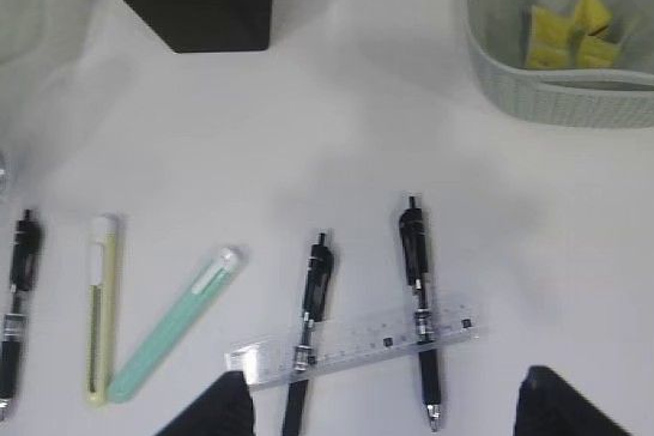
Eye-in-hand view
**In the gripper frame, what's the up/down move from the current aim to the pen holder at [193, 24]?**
Moving 2.1 inches up aligns it.

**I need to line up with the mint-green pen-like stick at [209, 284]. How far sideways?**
That's 4.3 inches to the left.

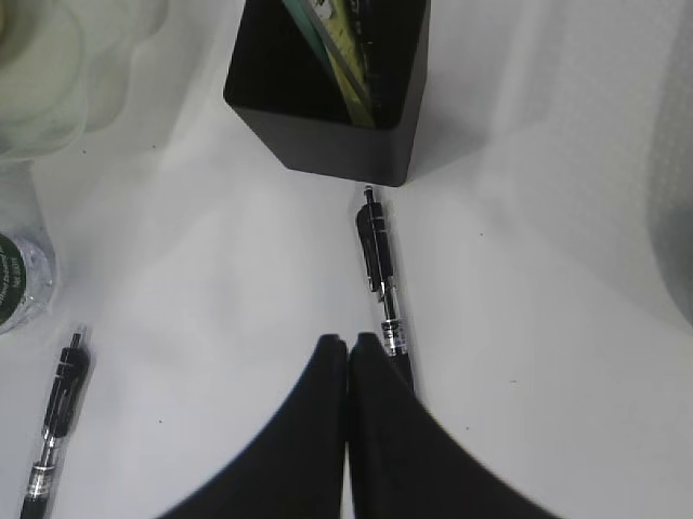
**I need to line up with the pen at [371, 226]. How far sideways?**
That's 0.8 inches to the right.

